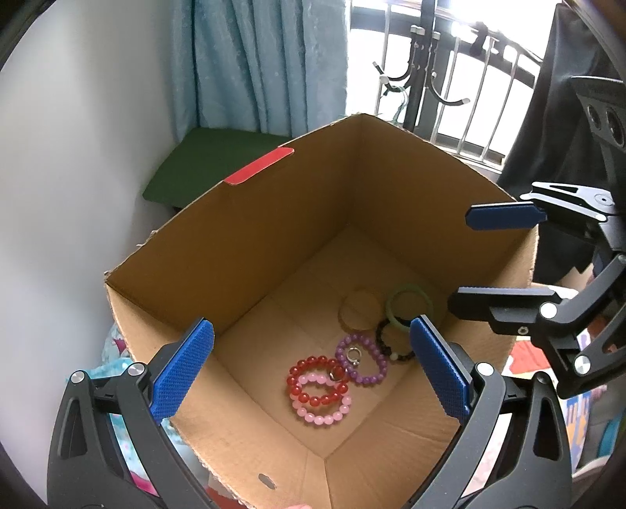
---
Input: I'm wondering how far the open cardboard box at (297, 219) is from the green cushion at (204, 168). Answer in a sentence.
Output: The estimated distance from the open cardboard box at (297, 219) to the green cushion at (204, 168) is 541 millimetres.
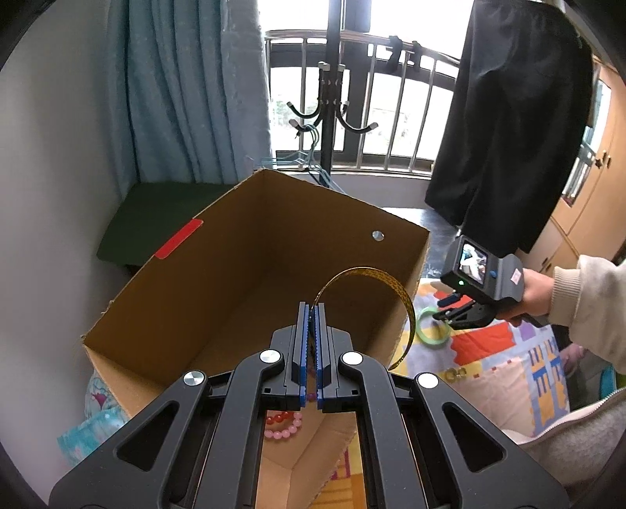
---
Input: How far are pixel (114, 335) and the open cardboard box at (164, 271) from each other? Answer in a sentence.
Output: The straight-line distance between pixel (114, 335) and the open cardboard box at (164, 271) is 91 millimetres.
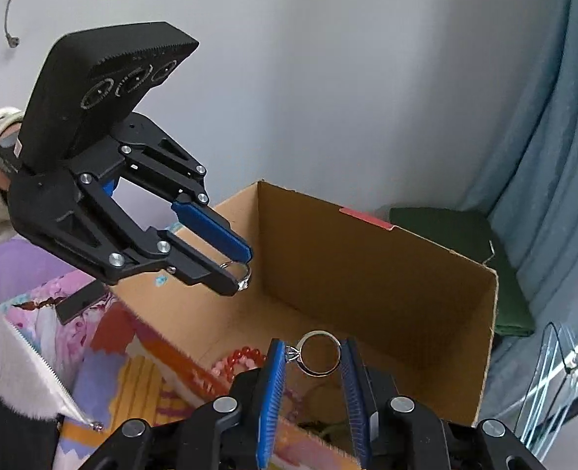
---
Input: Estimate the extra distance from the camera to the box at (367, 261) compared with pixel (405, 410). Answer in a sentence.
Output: Along the optical axis, the box at (367, 261) is offset behind pixel (405, 410) by 282 millimetres.
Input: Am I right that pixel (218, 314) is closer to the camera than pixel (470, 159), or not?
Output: Yes
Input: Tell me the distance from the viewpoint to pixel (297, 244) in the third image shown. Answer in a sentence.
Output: The distance from the camera to pixel (297, 244) in the third image shown is 401 millimetres.
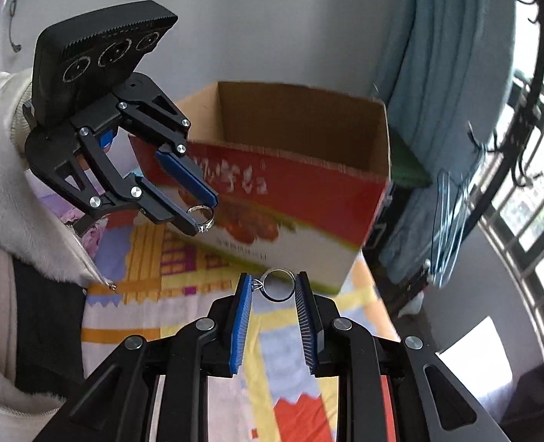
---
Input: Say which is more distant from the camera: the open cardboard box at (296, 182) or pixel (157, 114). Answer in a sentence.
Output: Of the open cardboard box at (296, 182) and pixel (157, 114), the camera is farther from the open cardboard box at (296, 182).
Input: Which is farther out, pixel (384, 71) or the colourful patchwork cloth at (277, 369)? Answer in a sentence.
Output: Checking pixel (384, 71) against the colourful patchwork cloth at (277, 369), the farther from the camera turns out to be pixel (384, 71).
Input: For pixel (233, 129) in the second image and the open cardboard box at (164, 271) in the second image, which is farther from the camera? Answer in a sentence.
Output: Between pixel (233, 129) in the second image and the open cardboard box at (164, 271) in the second image, the more distant from the lens is pixel (233, 129) in the second image.
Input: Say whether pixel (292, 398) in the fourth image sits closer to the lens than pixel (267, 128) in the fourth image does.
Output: Yes
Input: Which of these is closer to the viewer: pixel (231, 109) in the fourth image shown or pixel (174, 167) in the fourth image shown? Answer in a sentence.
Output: Of pixel (231, 109) in the fourth image shown and pixel (174, 167) in the fourth image shown, the camera is closer to pixel (174, 167) in the fourth image shown.
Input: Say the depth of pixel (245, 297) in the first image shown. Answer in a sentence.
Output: The depth of pixel (245, 297) in the first image shown is 299 millimetres.
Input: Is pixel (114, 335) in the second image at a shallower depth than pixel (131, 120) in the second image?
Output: Yes
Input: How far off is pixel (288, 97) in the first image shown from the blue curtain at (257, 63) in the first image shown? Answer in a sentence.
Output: The straight-line distance between the blue curtain at (257, 63) in the first image shown and pixel (288, 97) in the first image shown is 147 millimetres.
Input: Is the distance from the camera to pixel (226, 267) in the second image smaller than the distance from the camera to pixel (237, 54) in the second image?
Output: Yes
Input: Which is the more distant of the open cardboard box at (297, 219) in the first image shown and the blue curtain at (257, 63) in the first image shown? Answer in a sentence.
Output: Out of the open cardboard box at (297, 219) in the first image shown and the blue curtain at (257, 63) in the first image shown, the one further from the camera is the blue curtain.
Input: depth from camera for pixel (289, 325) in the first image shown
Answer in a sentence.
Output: The distance between the camera and pixel (289, 325) in the first image shown comes out to 323 millimetres.
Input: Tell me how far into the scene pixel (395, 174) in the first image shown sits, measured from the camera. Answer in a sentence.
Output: The estimated depth of pixel (395, 174) in the first image shown from the camera is 268 millimetres.
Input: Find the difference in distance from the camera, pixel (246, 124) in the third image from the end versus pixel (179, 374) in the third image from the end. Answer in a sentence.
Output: Seen from the camera, pixel (246, 124) in the third image from the end lies further off than pixel (179, 374) in the third image from the end by about 338 millimetres.
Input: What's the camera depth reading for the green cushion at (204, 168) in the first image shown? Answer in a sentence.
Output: The depth of the green cushion at (204, 168) in the first image shown is 661 millimetres.
